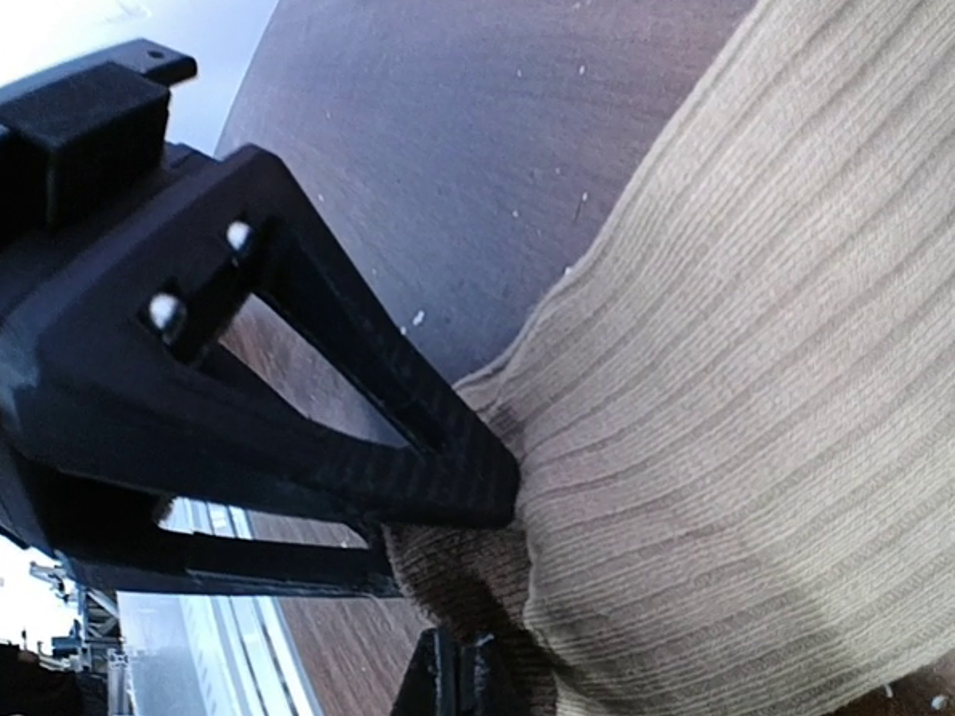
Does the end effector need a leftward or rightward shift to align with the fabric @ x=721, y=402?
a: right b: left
a
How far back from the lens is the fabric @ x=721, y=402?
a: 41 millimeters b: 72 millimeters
b
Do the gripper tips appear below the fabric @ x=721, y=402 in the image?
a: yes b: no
a
